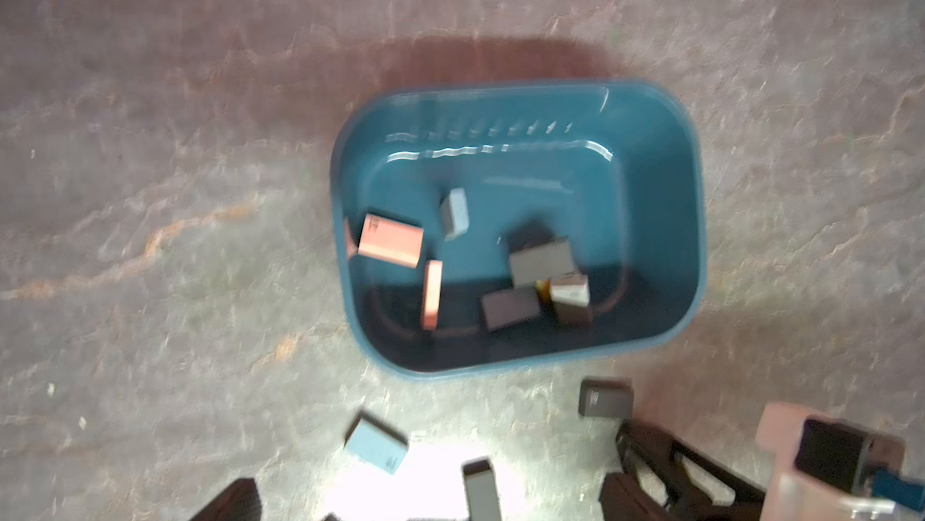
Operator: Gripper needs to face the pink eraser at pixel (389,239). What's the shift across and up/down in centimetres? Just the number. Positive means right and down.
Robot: [-2.9, -0.6]
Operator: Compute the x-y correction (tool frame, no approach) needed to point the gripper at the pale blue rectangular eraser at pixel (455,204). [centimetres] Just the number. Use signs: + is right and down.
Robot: [1.8, -3.3]
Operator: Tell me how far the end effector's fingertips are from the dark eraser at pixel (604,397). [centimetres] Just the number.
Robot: 25.1
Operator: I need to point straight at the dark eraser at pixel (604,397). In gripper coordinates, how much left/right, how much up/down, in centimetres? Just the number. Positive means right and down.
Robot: [14.8, 11.8]
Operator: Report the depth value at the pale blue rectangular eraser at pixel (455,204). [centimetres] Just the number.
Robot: 23.2
